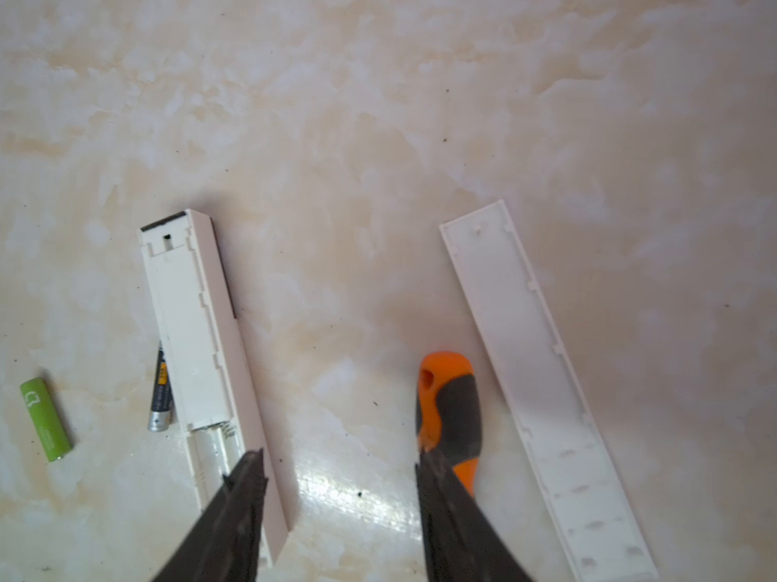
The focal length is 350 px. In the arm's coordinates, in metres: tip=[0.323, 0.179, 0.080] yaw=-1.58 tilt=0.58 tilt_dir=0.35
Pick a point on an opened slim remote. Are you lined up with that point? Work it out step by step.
Opened slim remote: at (207, 347)
Spot straight below the gripper: (367, 398)
Error right in the picture ≈ -0.067 m
Error up in the picture ≈ 0.023 m
Picture right, in the arm's axes = (cos(yaw), sin(yaw)) = (cos(-1.58), sin(-1.58)) = (-0.009, -1.000)
Picture up, in the arm's axes = (-sin(yaw), cos(yaw)) = (1.000, -0.009)
Move = error right · picture right + error up · picture up = -0.067 · (-0.009, -1.000) + 0.023 · (1.000, -0.009) = (0.024, 0.067) m
Goal = tip + move = (0.323, 0.179) + (0.024, 0.067) = (0.347, 0.246) m
Distance to move = √(0.024² + 0.067²) = 0.071 m
Lined up (within 0.02 m)? 0.071 ≥ 0.02, so no
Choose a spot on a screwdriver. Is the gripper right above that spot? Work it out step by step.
Screwdriver: at (449, 407)
Spot straight below the gripper: (367, 398)
Error right in the picture ≈ 0.034 m
Error up in the picture ≈ 0.004 m
Picture right, in the arm's axes = (cos(yaw), sin(yaw)) = (cos(-1.58), sin(-1.58)) = (-0.009, -1.000)
Picture up, in the arm's axes = (-sin(yaw), cos(yaw)) = (1.000, -0.009)
Move = error right · picture right + error up · picture up = 0.034 · (-0.009, -1.000) + 0.004 · (1.000, -0.009) = (0.004, -0.034) m
Goal = tip + move = (0.323, 0.179) + (0.004, -0.034) = (0.327, 0.145) m
Distance to move = √(0.004² + (-0.034)²) = 0.034 m
Lined up (within 0.02 m)? 0.034 ≥ 0.02, so no
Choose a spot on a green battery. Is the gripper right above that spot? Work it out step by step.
Green battery: at (47, 420)
Spot straight below the gripper: (367, 398)
Error right in the picture ≈ -0.174 m
Error up in the picture ≈ -0.018 m
Picture right, in the arm's axes = (cos(yaw), sin(yaw)) = (cos(-1.58), sin(-1.58)) = (-0.009, -1.000)
Picture up, in the arm's axes = (-sin(yaw), cos(yaw)) = (1.000, -0.009)
Move = error right · picture right + error up · picture up = -0.174 · (-0.009, -1.000) + (-0.018) · (1.000, -0.009) = (-0.016, 0.174) m
Goal = tip + move = (0.323, 0.179) + (-0.016, 0.174) = (0.307, 0.353) m
Distance to move = √((-0.016)² + 0.174²) = 0.175 m
Lined up (within 0.02 m)? 0.175 ≥ 0.02, so no
